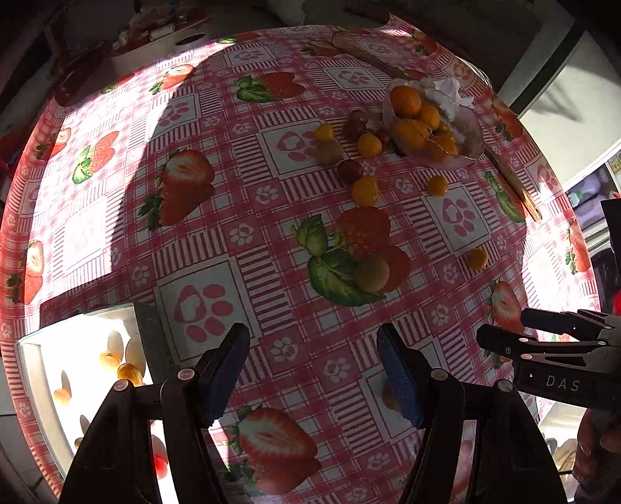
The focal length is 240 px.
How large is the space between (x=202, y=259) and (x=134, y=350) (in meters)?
0.096

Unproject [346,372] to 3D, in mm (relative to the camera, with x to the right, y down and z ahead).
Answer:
(25, 79, 161)

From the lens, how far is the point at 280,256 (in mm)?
180

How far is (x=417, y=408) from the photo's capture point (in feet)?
0.205

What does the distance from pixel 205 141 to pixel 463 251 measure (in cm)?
28.0

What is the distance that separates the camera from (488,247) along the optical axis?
0.204 metres

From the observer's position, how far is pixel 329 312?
0.564 feet

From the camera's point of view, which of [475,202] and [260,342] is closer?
[260,342]

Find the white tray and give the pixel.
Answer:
(39, 372)

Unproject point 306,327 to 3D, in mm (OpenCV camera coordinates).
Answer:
(-5, 45, 167)

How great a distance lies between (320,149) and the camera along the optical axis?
193 mm

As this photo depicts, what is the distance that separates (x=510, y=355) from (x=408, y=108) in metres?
0.240

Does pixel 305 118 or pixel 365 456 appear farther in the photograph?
pixel 305 118

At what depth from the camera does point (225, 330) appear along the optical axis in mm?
160

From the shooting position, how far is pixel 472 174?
0.233m

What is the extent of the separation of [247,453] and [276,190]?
0.214 metres

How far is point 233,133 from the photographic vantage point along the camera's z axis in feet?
0.690
